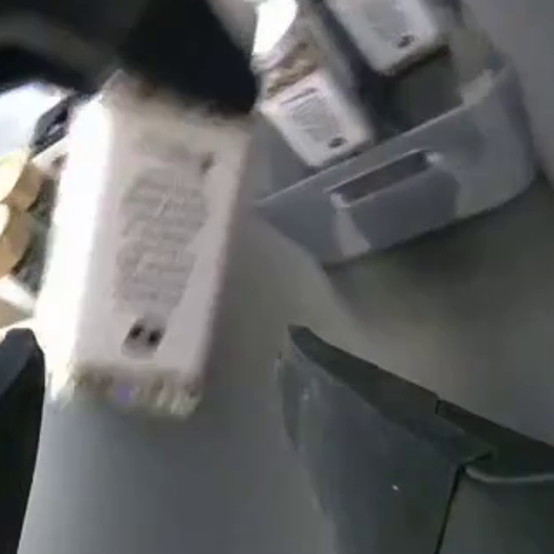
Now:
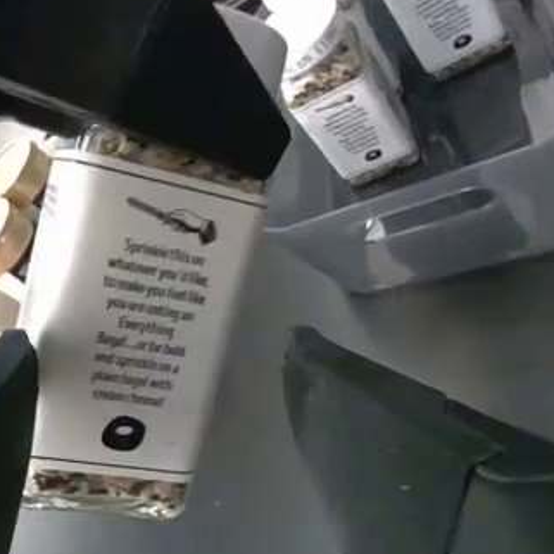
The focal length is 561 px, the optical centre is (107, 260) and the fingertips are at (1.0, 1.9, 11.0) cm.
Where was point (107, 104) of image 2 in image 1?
[117, 34]
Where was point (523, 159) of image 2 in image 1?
[458, 117]
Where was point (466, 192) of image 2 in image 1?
[414, 154]
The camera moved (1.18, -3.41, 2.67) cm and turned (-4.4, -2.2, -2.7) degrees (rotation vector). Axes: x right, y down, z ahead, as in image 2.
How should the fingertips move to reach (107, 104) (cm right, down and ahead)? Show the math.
Match in image 1: (117, 34)
Lens distortion: small
Corrected for the turn = (117, 34) rotated by (4.4, 2.2, 2.7) degrees = (151, -17)
Parallax in y = -17 - 104 = -121 px
Pixels from centre = -17 - 260 = -277 px
Depth = (focal length · move down - pixels from centre · move ahead) / parallax = (561 · (-3.41) - (-277) · 2.67) / (-121) = (-1913.01 - (-739.59)) / (-121) = -1173.42 / (-121) = 9.7 cm
Right of the camera = (x - centre x) · depth / focal length = (107 - 107) · 9.7 / 561 = 0.0 cm
Down from the camera = (y - centre y) · depth / focal length = (104 - 260) · 9.7 / 561 = -2.7 cm
Offset = (right, down, depth) - fingertips = (0.0, -2.7, 9.7) - (1.0, 1.9, 11.0) = (-1.0, -4.6, -1.3) cm
Between the fingers? no
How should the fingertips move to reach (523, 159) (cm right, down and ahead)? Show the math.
Match in image 1: (458, 117)
Lens distortion: small
Corrected for the turn = (458, 117) rotated by (4.4, 2.2, 2.7) degrees = (505, 84)
Parallax in y = 84 - 159 = -75 px
Pixels from centre = 84 - 260 = -176 px
Depth = (focal length · move down - pixels from centre · move ahead) / parallax = (561 · (-3.41) - (-176) · 2.67) / (-75) = (-1913.01 - (-469.92)) / (-75) = -1443.09 / (-75) = 19.2 cm
Right of the camera ≈ 14.5 cm
Down from the camera ≈ -3.5 cm
Offset = (right, down, depth) - fingertips = (14.5, -3.5, 19.2) - (1.0, 1.9, 11.0) = (13.5, -5.4, 8.2) cm
Between the fingers? no
